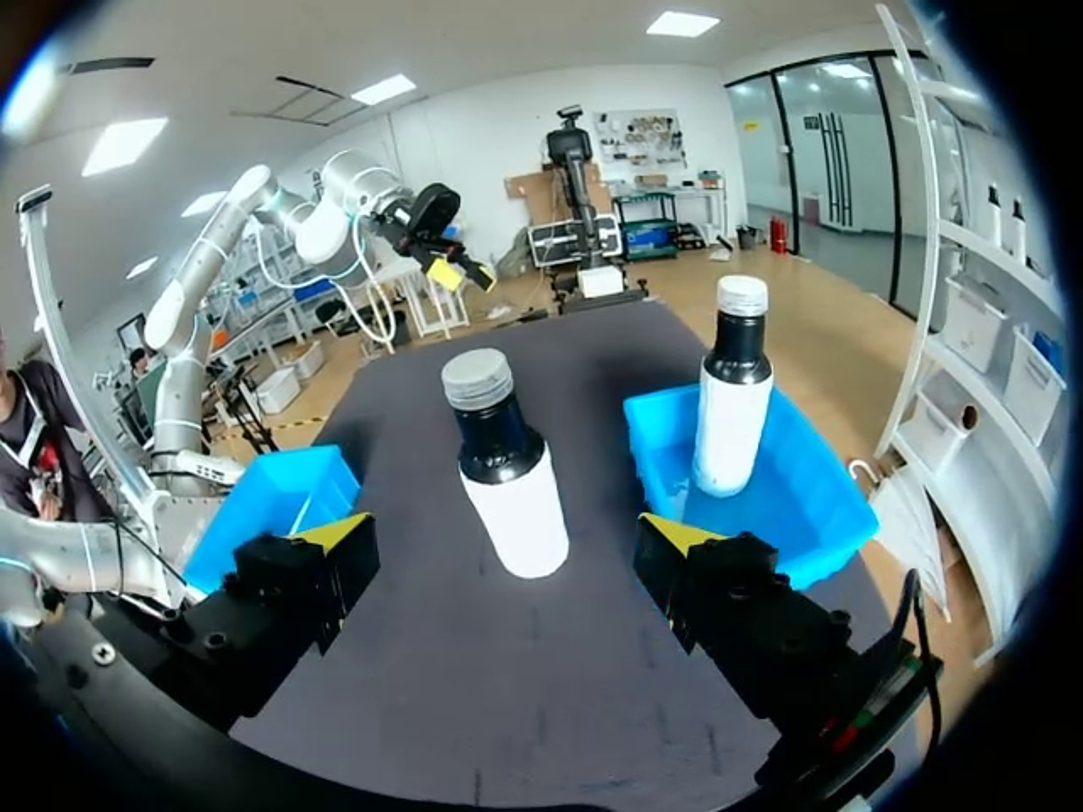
Input: For this image, determine the depth of the grey cap at 476,376.
Output: 19.5 cm
Input: For this image, determine the depth of the bottle at 735,376.
Output: 23.3 cm
Input: How wide should I open the fingers to get around the grey cap at 476,376?
Output: 3.8 cm
